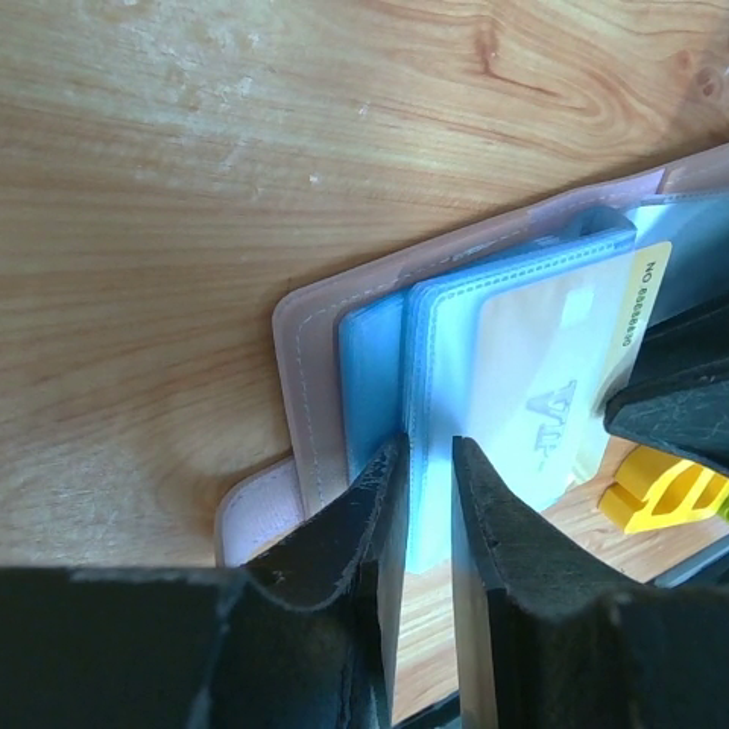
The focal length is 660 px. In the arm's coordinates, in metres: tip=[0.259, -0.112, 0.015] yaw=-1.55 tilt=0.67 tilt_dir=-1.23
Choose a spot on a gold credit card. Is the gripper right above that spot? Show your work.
Gold credit card: at (545, 371)
Spot straight below the gripper: (400, 420)
Error right in the image ≈ 0.031 m
Error up in the image ≈ 0.010 m
Image right, in the arm's axes = (cos(yaw), sin(yaw)) = (cos(-1.55), sin(-1.55)) = (0.021, -1.000)
Image up, in the arm's axes = (-sin(yaw), cos(yaw)) = (1.000, 0.021)
Move = error right × image right + error up × image up = 0.031 × (0.021, -1.000) + 0.010 × (1.000, 0.021) = (0.011, -0.031) m
Target = tip + move = (0.259, -0.112) + (0.011, -0.031) = (0.270, -0.143) m
Distance to move = √(0.011² + (-0.031)²) = 0.033 m
Lined up (within 0.02 m)? 0.033 ≥ 0.02, so no
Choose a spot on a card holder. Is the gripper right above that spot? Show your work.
Card holder: at (310, 357)
Spot straight below the gripper: (400, 420)
Error right in the image ≈ -0.023 m
Error up in the image ≈ 0.033 m
Image right, in the arm's axes = (cos(yaw), sin(yaw)) = (cos(-1.55), sin(-1.55)) = (0.021, -1.000)
Image up, in the arm's axes = (-sin(yaw), cos(yaw)) = (1.000, 0.021)
Move = error right × image right + error up × image up = -0.023 × (0.021, -1.000) + 0.033 × (1.000, 0.021) = (0.033, 0.024) m
Target = tip + move = (0.259, -0.112) + (0.033, 0.024) = (0.292, -0.088) m
Distance to move = √(0.033² + 0.024²) = 0.041 m
Lined up (within 0.02 m)? 0.041 ≥ 0.02, so no
